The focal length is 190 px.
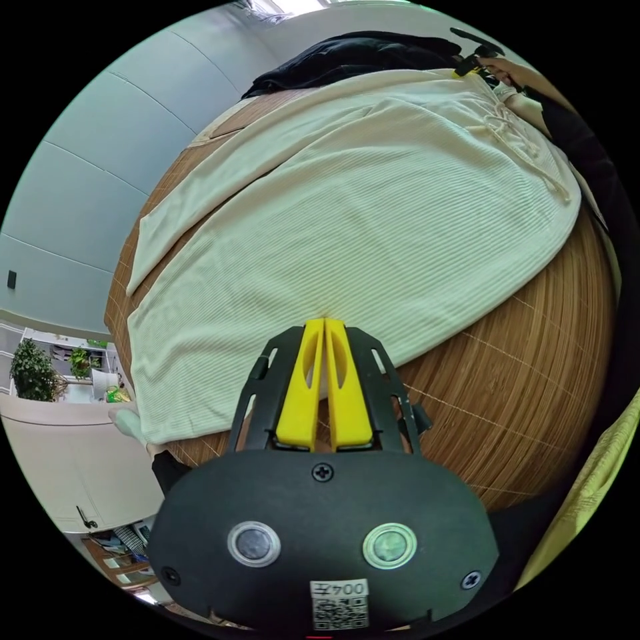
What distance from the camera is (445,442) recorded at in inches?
6.39

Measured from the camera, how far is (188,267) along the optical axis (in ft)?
0.969

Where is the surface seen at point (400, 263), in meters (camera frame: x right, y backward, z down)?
(0.084, -0.190, -0.069)

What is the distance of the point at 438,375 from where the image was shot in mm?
175

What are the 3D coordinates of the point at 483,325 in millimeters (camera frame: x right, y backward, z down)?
(178, -165, -1)

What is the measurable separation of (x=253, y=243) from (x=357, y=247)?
0.509 ft

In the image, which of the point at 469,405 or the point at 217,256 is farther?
the point at 217,256

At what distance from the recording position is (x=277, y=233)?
0.793 ft

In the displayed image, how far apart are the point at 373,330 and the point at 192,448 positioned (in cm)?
39.1

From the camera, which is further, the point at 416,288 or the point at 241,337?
the point at 241,337

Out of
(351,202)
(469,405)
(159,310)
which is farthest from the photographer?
(159,310)

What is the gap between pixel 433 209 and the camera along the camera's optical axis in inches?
7.16

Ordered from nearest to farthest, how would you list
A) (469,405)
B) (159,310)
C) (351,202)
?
(469,405), (351,202), (159,310)

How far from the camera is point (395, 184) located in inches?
7.67

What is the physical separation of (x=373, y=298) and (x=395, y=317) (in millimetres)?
31

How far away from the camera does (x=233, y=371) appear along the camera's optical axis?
24.0 cm

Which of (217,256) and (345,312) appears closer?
(345,312)

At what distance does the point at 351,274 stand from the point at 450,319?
11.7 centimetres

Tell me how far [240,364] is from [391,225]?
26.0 centimetres

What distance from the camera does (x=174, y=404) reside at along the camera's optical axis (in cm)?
26.7

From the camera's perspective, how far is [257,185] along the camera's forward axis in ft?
0.807

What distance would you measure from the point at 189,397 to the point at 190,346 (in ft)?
0.287

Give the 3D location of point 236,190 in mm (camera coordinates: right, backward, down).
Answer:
(-173, -292, -269)
